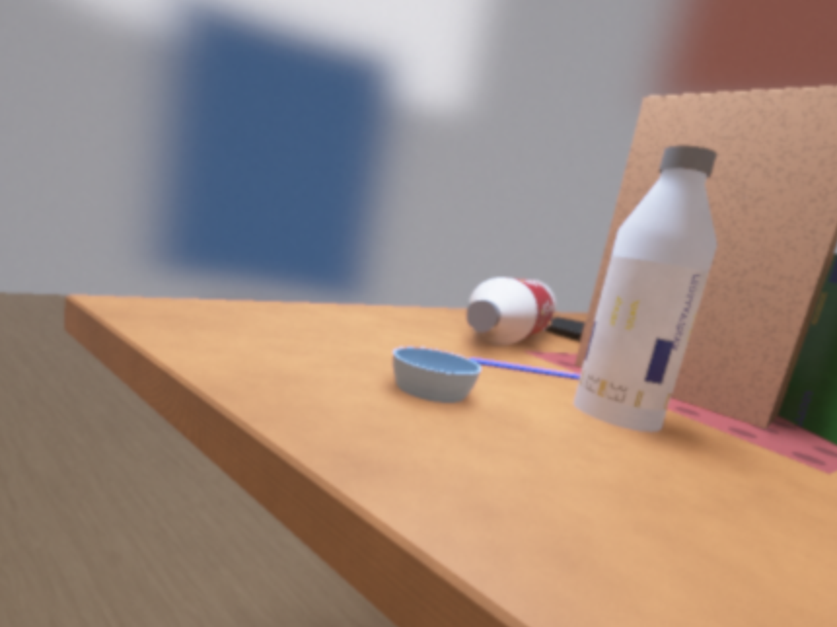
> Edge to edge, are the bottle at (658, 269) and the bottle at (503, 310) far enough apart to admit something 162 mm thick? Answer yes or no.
no
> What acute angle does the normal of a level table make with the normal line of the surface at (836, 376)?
90 degrees
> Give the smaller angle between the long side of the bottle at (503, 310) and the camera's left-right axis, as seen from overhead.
64 degrees
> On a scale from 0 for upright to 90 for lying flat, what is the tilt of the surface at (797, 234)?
0 degrees
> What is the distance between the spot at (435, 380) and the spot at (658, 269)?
149 mm
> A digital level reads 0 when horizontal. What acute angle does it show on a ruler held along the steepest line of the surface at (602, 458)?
0 degrees
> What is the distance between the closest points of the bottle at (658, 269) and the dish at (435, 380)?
76 mm
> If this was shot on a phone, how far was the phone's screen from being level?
82 degrees
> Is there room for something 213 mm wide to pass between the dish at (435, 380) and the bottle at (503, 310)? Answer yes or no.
no
